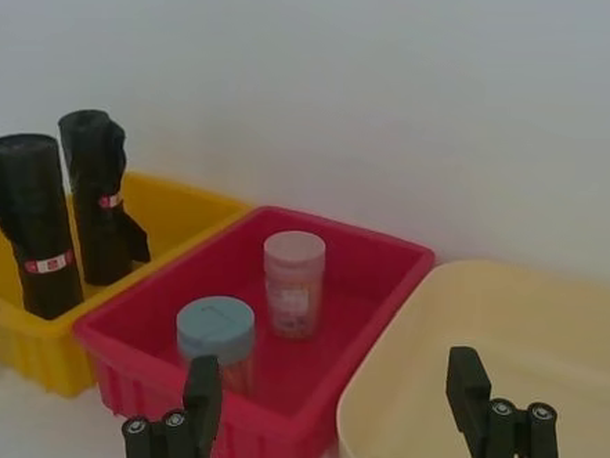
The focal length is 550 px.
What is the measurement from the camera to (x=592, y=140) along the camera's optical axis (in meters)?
0.386

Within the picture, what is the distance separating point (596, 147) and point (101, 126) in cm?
38.5

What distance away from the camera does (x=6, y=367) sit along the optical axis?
1.362 ft

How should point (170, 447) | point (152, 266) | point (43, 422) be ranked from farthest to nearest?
point (152, 266) > point (43, 422) > point (170, 447)

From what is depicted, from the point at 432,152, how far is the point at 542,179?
0.089m

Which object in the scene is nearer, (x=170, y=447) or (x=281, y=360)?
(x=170, y=447)

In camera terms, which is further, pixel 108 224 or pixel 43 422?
pixel 108 224

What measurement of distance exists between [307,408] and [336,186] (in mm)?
254

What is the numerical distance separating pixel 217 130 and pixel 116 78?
5.42 inches

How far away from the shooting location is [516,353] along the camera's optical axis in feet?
1.451

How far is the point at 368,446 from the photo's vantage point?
35.1 cm

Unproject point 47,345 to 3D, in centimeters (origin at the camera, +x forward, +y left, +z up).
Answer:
(36.4, 17.3, -7.9)

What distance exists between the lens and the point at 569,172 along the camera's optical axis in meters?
0.402

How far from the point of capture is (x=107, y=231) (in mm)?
497

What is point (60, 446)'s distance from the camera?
357 mm

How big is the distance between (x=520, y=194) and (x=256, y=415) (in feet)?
0.886

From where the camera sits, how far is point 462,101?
422 mm

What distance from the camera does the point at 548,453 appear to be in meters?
0.134

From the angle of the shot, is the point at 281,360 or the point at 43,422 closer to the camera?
the point at 43,422

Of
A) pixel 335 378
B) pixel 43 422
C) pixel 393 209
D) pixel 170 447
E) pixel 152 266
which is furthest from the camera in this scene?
pixel 393 209

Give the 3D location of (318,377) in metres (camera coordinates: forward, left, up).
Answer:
(0.418, -0.011, -0.115)

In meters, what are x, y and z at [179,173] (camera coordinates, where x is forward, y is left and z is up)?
(0.598, 0.137, 0.060)

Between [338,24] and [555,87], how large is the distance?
0.176 m
